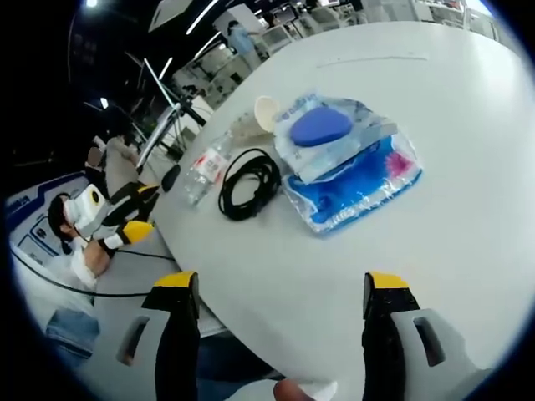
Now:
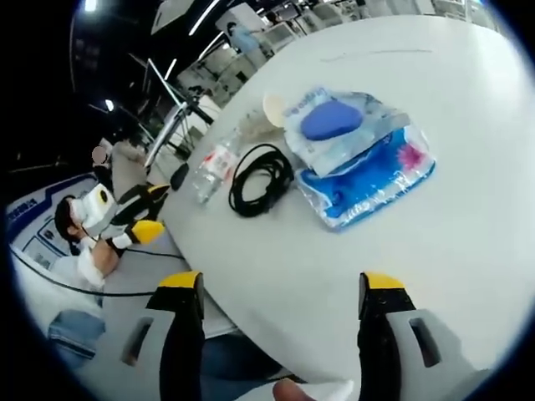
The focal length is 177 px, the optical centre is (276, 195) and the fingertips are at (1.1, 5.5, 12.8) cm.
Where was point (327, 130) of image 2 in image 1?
[315, 137]
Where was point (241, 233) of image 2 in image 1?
[230, 236]
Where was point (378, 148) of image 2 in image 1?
[365, 155]
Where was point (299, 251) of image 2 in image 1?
[285, 255]
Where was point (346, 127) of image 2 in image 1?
[336, 133]
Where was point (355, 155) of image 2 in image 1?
[341, 162]
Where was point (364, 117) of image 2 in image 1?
[353, 124]
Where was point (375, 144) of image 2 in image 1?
[362, 152]
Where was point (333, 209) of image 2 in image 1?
[318, 214]
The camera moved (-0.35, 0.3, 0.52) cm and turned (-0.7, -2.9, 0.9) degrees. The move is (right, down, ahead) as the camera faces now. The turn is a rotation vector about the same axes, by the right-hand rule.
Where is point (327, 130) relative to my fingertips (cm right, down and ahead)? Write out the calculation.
Match in image 1: (315, 137)
Lens distortion: small
With the camera's turn undone = (315, 137) rotated by (0.7, 2.9, -0.9) degrees = (324, 133)
Shift in x = 324 - 327 = -3 px, too small to triangulate
Estimated depth: about 18.6 cm
Right of the camera: about 5.7 cm
Down from the camera: about -7.3 cm
Offset = (right, down, depth) - fingertips = (5.7, -7.3, 18.6) - (1.1, 5.5, 12.8) = (4.6, -12.8, 5.8) cm
Between the fingers? no
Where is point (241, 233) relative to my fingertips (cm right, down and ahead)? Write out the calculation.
Match in image 1: (230, 236)
Lens distortion: small
With the camera's turn undone = (230, 236) rotated by (0.7, 2.9, -0.9) degrees = (240, 234)
Shift in x = 240 - 241 = -1 px, too small to triangulate
Estimated depth: about 23.9 cm
Right of the camera: about -5.0 cm
Down from the camera: about 5.3 cm
Offset = (right, down, depth) - fingertips = (-5.0, 5.3, 23.9) - (1.1, 5.5, 12.8) = (-6.1, -0.2, 11.1) cm
Between the fingers? no
